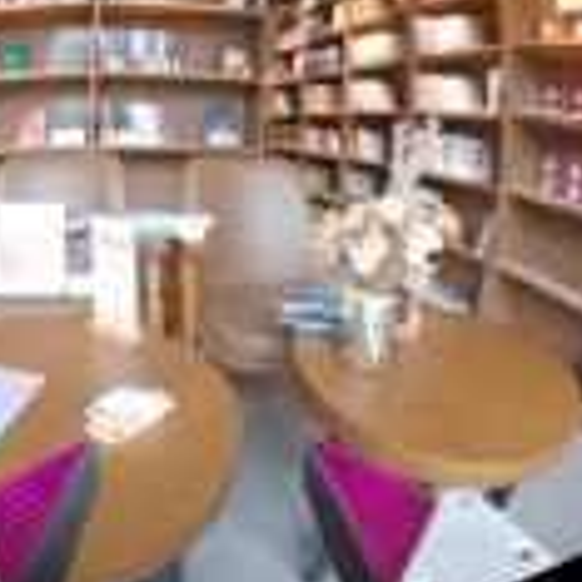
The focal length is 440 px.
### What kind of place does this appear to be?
A bookstore, library or book café

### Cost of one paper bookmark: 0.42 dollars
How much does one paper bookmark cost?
One paper bookmark costs 0.42 dollars.

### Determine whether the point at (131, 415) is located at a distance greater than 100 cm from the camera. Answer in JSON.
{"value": false}

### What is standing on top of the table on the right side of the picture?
It is a vase holding pale, dried-looking flowers.

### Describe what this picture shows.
Two round wooden tables stand near brown chairs and tall shelves of books, with a vase of pale flowers on the right table, signs and a patterned flat item on the left one, and magenta-and-grey gripper fingers at the bottom.

